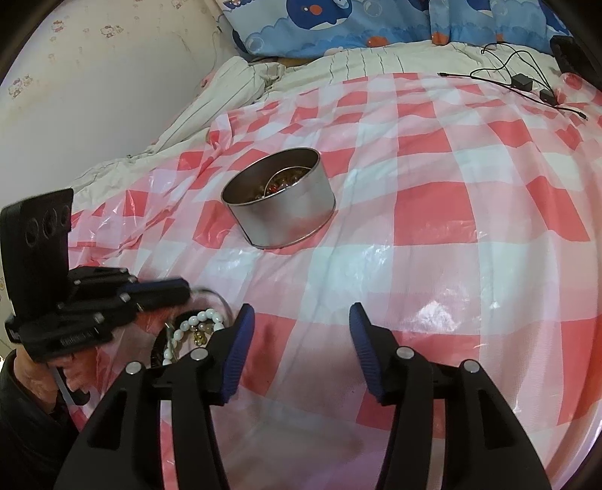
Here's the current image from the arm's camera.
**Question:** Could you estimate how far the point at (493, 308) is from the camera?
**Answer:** 9.0 cm

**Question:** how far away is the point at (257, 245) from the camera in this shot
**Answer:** 20.7 cm

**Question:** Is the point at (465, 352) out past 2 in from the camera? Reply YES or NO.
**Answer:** YES

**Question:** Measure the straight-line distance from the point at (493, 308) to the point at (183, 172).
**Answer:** 54.0 cm

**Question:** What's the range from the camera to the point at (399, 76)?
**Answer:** 35.4 cm

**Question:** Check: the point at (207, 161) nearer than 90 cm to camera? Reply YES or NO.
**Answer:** YES

